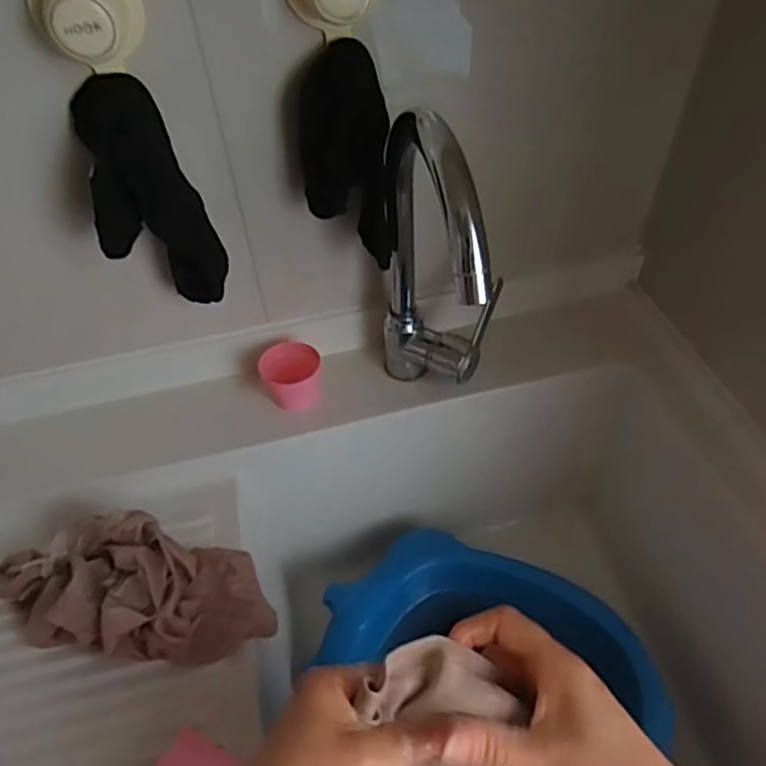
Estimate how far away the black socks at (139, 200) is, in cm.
48.6
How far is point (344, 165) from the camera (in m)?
0.47
